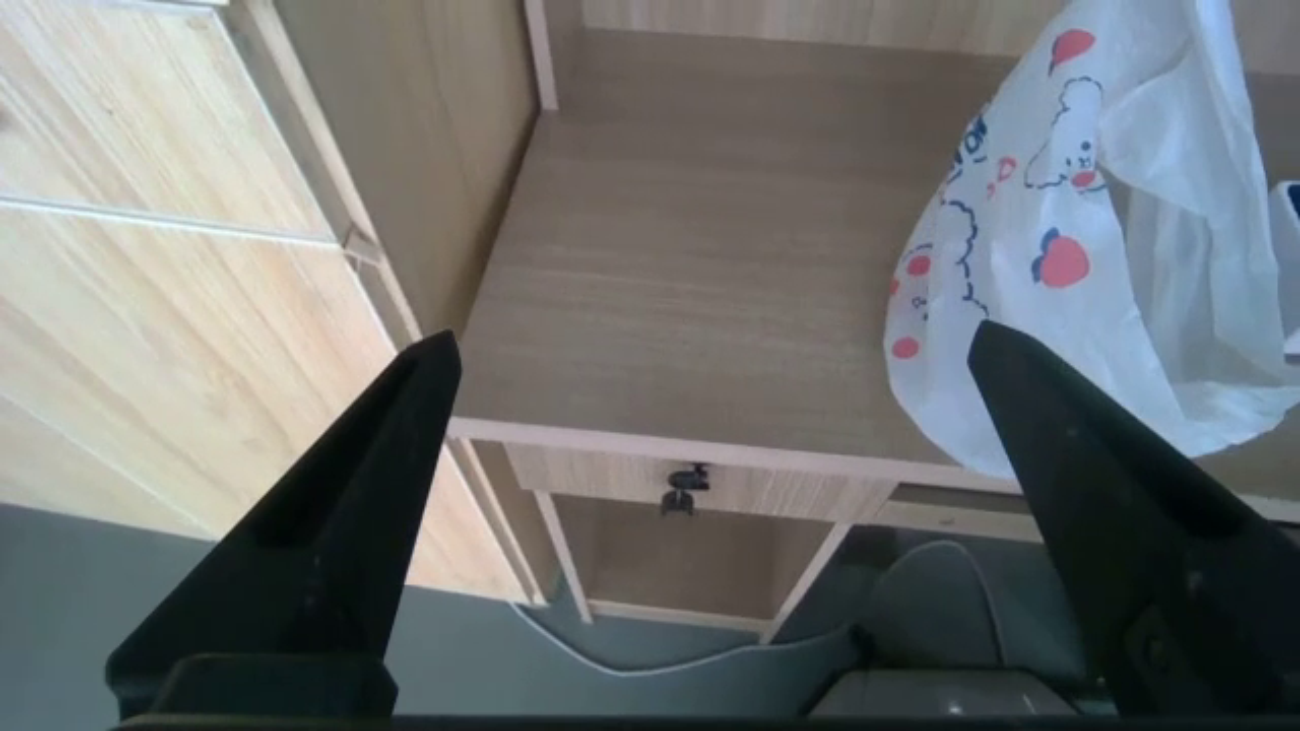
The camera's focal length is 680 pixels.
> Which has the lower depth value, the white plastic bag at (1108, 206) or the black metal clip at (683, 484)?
white plastic bag
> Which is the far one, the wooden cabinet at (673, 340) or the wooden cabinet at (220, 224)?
wooden cabinet at (673, 340)
